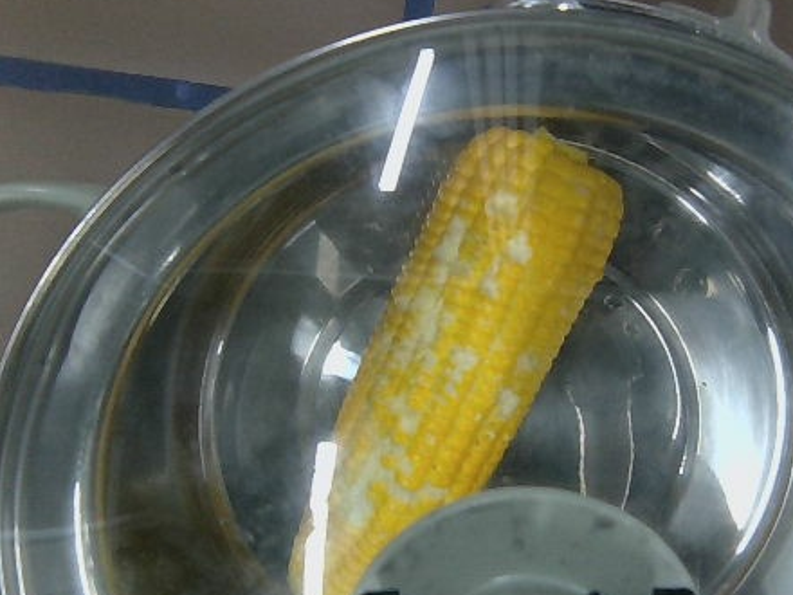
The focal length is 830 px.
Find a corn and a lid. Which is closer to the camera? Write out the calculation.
Corn: pixel (509, 256), depth ≈ 21.4 cm
Lid: pixel (790, 377), depth ≈ 25.8 cm
Compare the depths: 21.4 < 25.8
Closer: corn
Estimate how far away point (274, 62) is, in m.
0.296
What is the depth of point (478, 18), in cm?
17.1
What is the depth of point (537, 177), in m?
0.209
